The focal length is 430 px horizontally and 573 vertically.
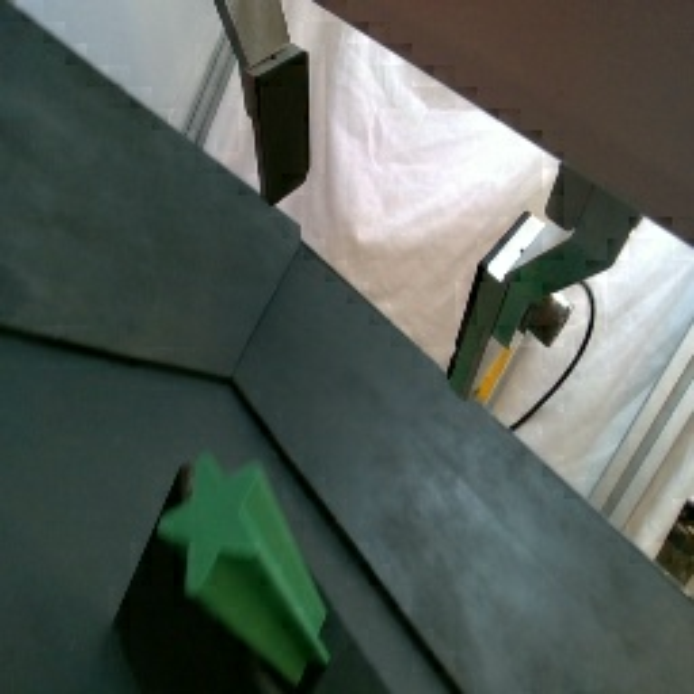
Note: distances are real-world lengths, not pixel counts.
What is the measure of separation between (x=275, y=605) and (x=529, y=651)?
28.3 centimetres

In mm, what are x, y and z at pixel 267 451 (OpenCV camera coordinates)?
(-76, 81, 453)

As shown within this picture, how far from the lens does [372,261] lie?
2.209 feet

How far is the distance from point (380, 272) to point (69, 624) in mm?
538

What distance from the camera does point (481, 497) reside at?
1.396 feet

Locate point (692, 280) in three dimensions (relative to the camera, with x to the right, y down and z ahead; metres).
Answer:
(0.405, -0.060, 0.482)

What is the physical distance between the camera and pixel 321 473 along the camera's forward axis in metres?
0.44

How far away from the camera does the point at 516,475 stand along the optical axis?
43.9 cm

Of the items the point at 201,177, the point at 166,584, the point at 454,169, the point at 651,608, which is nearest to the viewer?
the point at 166,584

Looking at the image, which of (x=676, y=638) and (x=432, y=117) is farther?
(x=432, y=117)

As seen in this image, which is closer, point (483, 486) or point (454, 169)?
point (483, 486)

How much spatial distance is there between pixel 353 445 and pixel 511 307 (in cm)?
36.3

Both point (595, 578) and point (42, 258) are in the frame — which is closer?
point (42, 258)

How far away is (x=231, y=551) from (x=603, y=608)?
37.7 centimetres

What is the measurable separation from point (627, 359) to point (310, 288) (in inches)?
15.78

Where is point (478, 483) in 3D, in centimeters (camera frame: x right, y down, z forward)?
(14.3, 10.3, 43.4)

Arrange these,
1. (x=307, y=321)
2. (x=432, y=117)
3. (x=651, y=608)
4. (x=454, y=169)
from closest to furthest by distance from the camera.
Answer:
(x=651, y=608)
(x=307, y=321)
(x=454, y=169)
(x=432, y=117)

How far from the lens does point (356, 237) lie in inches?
27.34

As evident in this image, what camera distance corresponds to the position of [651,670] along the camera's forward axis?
344 millimetres

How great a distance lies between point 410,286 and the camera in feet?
2.10

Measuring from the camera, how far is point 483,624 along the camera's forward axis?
36.1 centimetres

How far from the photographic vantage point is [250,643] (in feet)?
0.56

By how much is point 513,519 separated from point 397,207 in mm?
400
